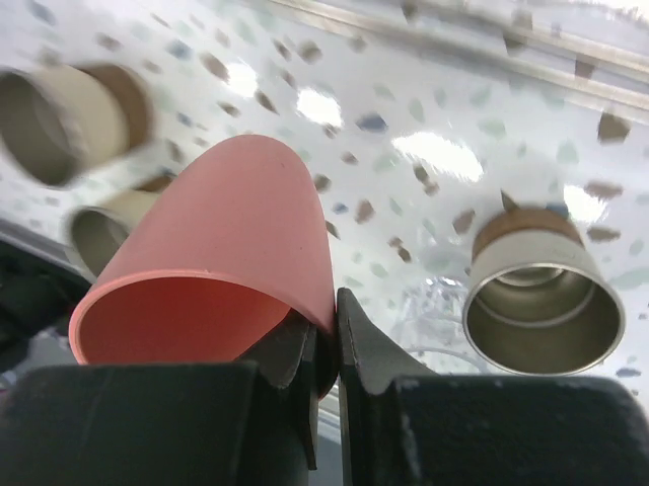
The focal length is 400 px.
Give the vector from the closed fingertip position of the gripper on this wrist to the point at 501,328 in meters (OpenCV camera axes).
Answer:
(0.110, 0.033, 0.107)

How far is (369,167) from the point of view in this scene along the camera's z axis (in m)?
0.284

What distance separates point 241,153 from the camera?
0.153 m

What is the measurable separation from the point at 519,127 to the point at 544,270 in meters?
0.105

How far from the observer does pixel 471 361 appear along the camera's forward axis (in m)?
0.343

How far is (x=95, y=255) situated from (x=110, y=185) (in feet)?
0.281

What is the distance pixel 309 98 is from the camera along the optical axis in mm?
272

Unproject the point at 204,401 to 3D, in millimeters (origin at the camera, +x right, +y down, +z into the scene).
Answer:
(-10, 12, 32)

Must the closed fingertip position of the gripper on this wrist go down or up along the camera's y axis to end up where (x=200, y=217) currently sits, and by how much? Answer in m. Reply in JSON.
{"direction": "up", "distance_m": 0.027}

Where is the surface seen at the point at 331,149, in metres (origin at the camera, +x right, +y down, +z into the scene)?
(-0.001, -0.071, 0.285)

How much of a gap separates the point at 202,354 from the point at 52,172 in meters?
0.221

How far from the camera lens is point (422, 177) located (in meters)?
0.276

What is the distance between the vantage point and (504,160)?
0.833ft

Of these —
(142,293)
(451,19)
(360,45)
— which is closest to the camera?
(142,293)

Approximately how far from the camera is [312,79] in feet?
0.869

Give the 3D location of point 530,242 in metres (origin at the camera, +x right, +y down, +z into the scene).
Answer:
(0.108, -0.004, 0.216)

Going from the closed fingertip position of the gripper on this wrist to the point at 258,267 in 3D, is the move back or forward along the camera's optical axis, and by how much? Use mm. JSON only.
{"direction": "back", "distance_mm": 47}

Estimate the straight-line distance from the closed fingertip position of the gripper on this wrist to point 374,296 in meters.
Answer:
0.195

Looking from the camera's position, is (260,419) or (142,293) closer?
(260,419)

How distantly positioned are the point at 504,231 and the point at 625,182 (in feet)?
0.257

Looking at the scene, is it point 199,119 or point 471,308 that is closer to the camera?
point 471,308

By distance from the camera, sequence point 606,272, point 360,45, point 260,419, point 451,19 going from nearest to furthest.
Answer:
point 260,419
point 451,19
point 360,45
point 606,272

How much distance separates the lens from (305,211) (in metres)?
0.141

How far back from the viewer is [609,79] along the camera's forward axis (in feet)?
0.711

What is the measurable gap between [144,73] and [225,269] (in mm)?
272

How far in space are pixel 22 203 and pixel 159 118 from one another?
225mm
